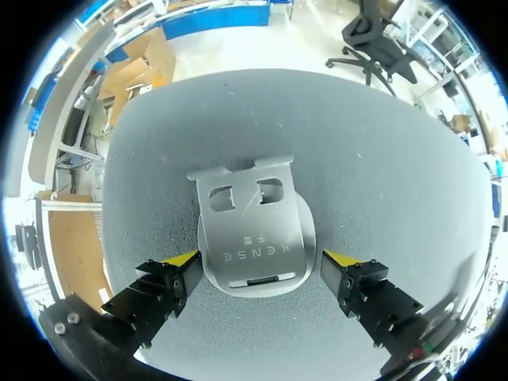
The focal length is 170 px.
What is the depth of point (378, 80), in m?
0.931
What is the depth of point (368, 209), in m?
0.121
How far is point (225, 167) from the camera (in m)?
0.121
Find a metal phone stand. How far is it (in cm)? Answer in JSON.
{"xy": [252, 230], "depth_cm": 9.8}
